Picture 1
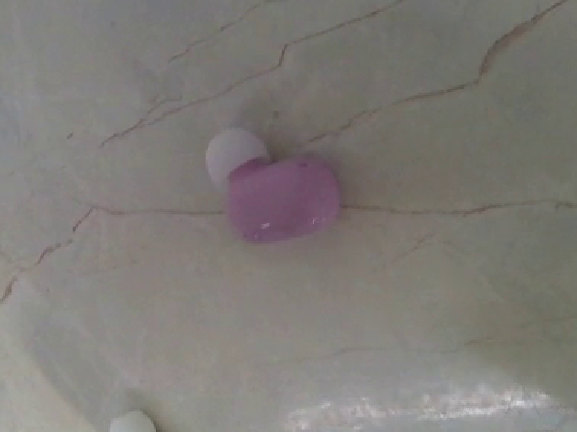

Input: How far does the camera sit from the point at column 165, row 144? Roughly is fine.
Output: approx. 0.13 meters
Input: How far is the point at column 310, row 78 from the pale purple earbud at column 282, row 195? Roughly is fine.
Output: approx. 0.02 meters
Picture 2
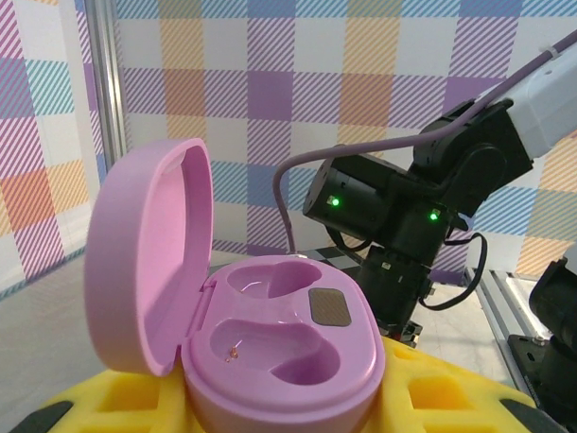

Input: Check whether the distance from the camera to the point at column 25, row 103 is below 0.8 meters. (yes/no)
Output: yes
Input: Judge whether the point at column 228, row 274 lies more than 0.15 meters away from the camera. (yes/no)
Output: no
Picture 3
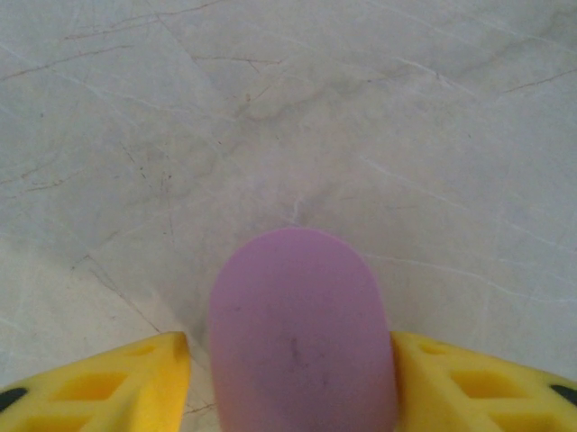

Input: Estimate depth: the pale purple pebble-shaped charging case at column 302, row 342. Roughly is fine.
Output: approx. 0.07 meters
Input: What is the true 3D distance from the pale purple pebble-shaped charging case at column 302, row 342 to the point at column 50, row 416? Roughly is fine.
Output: approx. 0.04 meters
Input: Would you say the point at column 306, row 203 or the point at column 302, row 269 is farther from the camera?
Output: the point at column 306, row 203
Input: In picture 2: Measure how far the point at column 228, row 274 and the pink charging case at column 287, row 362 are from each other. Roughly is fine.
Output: approx. 0.03 meters
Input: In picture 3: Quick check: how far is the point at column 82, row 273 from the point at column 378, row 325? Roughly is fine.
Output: approx. 0.08 meters
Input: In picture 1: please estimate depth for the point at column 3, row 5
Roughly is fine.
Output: approx. 0.14 meters
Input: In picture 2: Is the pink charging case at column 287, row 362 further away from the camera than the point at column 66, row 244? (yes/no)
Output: no
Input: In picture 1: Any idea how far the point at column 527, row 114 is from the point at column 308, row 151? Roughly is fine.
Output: approx. 0.04 meters
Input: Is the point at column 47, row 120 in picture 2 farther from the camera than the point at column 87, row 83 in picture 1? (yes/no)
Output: yes
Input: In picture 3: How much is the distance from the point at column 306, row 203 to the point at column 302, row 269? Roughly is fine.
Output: approx. 0.03 meters
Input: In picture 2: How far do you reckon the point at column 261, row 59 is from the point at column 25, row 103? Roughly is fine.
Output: approx. 0.40 meters
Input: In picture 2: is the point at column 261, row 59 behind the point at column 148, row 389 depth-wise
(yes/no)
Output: yes
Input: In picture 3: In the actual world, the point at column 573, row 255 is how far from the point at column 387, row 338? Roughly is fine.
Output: approx. 0.07 meters
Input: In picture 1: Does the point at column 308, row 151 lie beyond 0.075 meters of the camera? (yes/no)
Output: yes
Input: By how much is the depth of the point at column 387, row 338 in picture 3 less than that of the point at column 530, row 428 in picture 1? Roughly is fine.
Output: 0.03 meters
